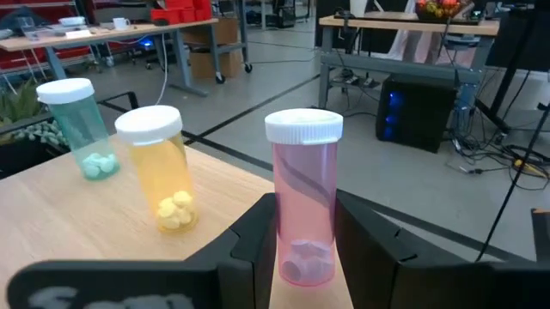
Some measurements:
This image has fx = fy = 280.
Q: I need to know which is nearer the camera, the point at (58, 23) or the point at (247, 97).
[a] the point at (247, 97)
[b] the point at (58, 23)
A: b
Q: How far back from the lens is the point at (164, 192)?
[a] 0.07 m
[b] 0.48 m
[c] 0.14 m
[d] 0.26 m
A: c
Q: Camera-to-point at (53, 57) range?
[a] 4.54 m
[b] 2.20 m
A: b
